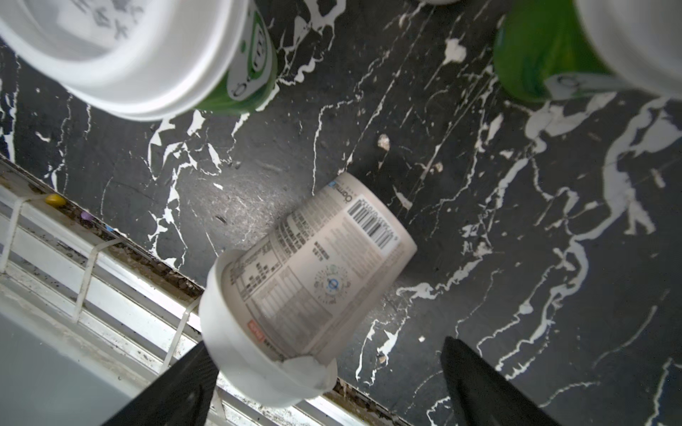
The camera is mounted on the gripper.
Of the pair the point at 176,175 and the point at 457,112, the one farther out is the point at 176,175.
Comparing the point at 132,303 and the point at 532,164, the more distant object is the point at 132,303.
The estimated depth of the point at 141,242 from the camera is 0.160 metres.
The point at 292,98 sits 0.132 metres from the camera.
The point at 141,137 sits 0.146 metres from the camera.
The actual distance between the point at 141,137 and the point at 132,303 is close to 0.108 metres.
